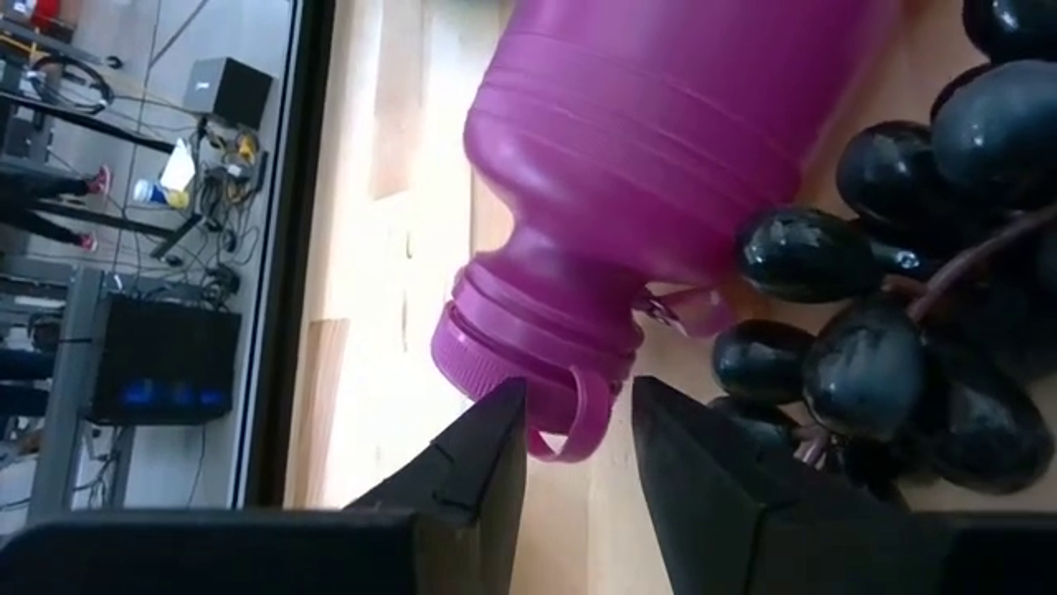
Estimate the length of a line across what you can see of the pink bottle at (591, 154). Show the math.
True size ≈ 5.5 cm
Endpoints: (481, 89), (731, 237)
Size in pixels = √((731 − 481)² + (237 − 89)²) = 291 px
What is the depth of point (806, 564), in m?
0.050
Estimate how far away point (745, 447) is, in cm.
7.4
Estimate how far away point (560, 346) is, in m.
0.101
